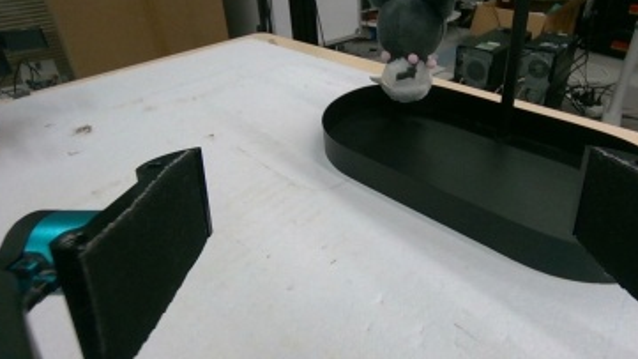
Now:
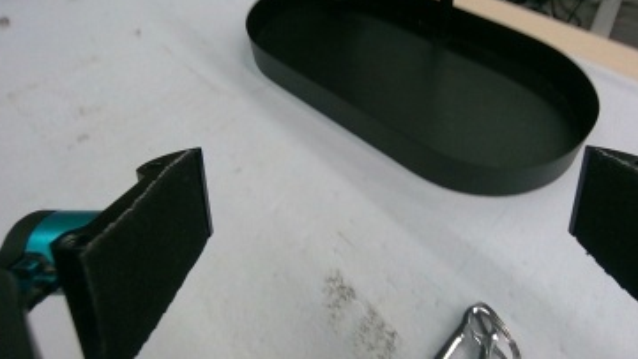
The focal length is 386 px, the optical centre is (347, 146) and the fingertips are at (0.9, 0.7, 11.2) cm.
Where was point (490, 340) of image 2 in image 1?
out of view
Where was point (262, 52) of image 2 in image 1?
[338, 145]
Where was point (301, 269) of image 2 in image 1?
out of view
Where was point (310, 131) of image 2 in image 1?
[398, 221]
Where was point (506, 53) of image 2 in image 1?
[572, 147]
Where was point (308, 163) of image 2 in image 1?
[404, 252]
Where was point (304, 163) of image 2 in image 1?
[400, 253]
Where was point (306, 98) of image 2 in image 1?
[389, 189]
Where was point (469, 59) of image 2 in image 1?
[535, 153]
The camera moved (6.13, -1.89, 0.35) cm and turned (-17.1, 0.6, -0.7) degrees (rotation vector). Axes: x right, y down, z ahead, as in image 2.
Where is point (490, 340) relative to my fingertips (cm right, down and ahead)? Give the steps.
Match in image 1: out of view, so can't triangulate
Estimated depth ≈ 18.4 cm
Right of the camera ≈ 6.9 cm
Down from the camera ≈ 9.4 cm
From the fingertips = (right, down, depth) - fingertips = (6.9, 9.4, 18.4) - (0.9, 0.7, 11.2) = (6.0, 8.7, 7.2) cm
If I closed now, would that point be between the fingertips? no
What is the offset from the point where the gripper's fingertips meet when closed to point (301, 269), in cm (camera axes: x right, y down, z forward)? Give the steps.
Match in image 1: out of view, so can't triangulate
Estimated depth ≈ 21.4 cm
Right of the camera = (x - centre x) * depth / focal length = (301 - 347) * 21.4 / 386 = -2.6 cm
Down from the camera = (y - centre y) * depth / focal length = (269 - 146) * 21.4 / 386 = 6.8 cm
From the fingertips = (right, down, depth) - fingertips = (-2.6, 6.8, 21.4) - (0.9, 0.7, 11.2) = (-3.5, 6.1, 10.2) cm
If I closed now, would that point be between the fingertips? no
